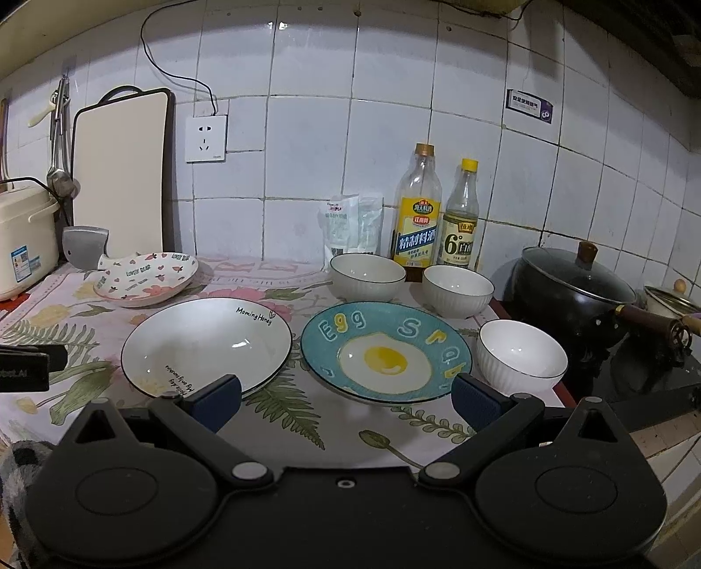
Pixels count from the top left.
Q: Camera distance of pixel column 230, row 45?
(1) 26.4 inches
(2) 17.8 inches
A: 2
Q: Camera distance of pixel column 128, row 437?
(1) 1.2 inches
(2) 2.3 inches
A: 2
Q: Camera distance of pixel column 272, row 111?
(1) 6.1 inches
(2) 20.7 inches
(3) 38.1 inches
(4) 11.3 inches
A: 2
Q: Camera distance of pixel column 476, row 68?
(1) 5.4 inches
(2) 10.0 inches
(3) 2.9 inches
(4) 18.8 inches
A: 4
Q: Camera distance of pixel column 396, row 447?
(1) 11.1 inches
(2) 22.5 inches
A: 1
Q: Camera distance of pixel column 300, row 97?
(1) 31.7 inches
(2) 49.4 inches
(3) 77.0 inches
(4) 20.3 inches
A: 4
